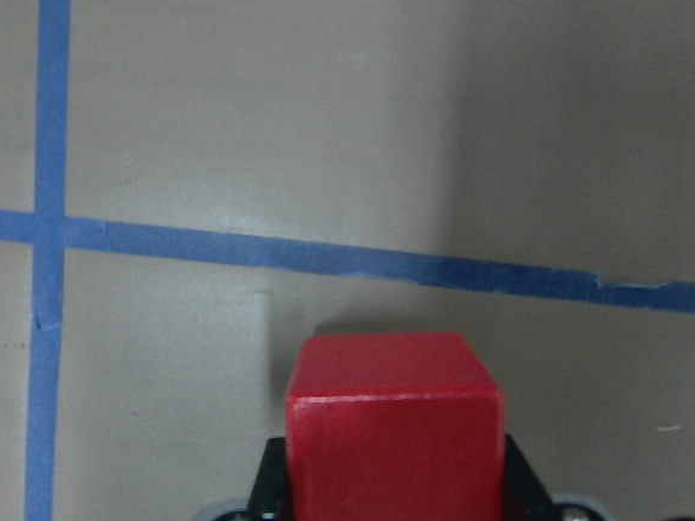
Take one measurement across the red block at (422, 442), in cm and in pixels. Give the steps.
Actual size ≈ 5.2 cm
Edge pixels: (287, 442), (503, 442)
Size in pixels = 503 - 287 = 216 px
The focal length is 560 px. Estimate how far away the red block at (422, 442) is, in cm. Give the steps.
Depth = focal length × actual size / size in pixels = 560 × 5.2 / 216 = 13.5 cm
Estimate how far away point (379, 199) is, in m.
0.18
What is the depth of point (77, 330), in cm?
18.8
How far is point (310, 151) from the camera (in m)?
0.18
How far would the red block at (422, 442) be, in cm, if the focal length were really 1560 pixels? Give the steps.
Depth = focal length × actual size / size in pixels = 1560 × 5.2 / 216 = 37.6 cm
